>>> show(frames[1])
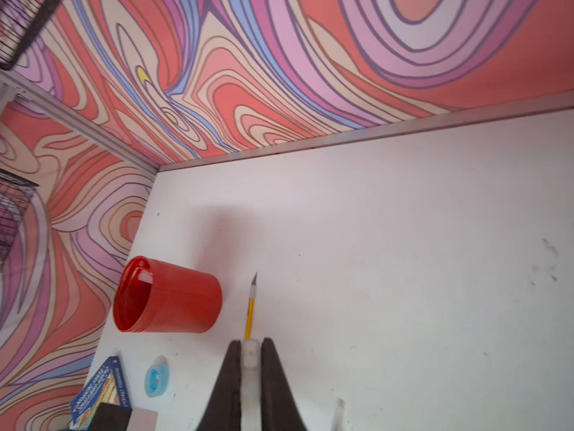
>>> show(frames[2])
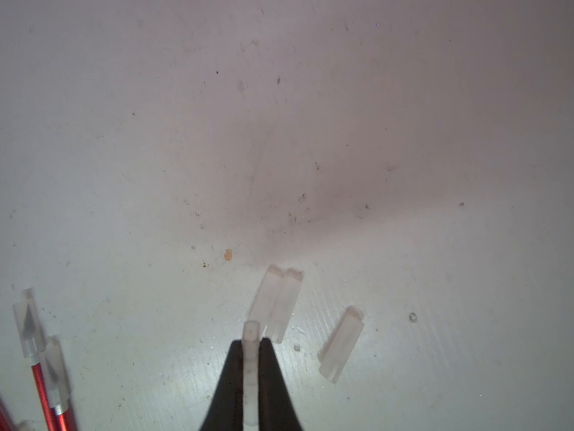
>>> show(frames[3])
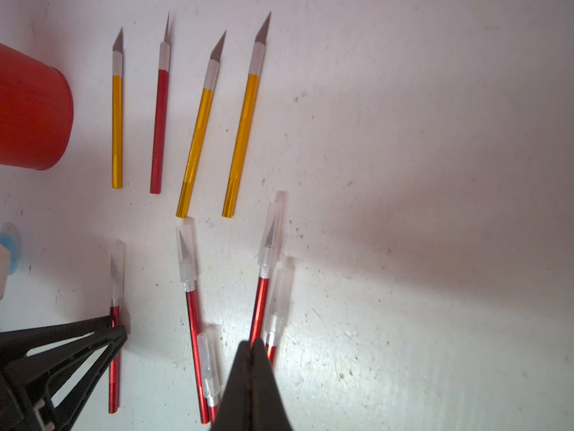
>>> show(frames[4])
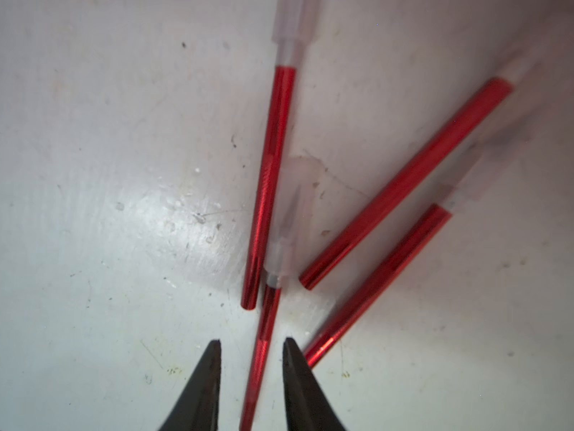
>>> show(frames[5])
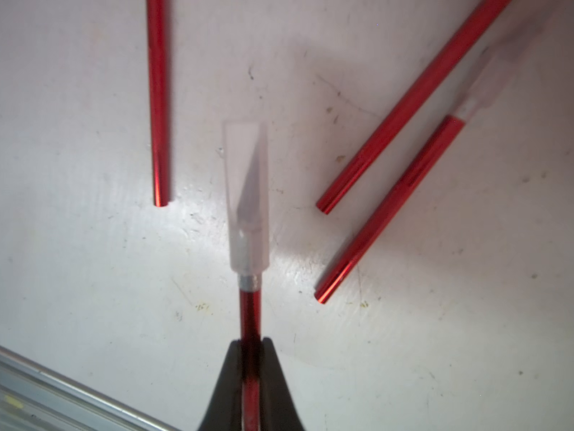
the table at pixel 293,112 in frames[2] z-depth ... 6.5 inches
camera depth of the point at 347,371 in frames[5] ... 6.1 inches
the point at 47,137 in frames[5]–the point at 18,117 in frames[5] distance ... 0.7 inches
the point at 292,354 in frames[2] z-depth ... 6.8 inches
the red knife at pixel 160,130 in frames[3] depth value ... 7.3 inches
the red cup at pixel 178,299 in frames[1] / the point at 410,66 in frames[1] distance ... 17.9 inches
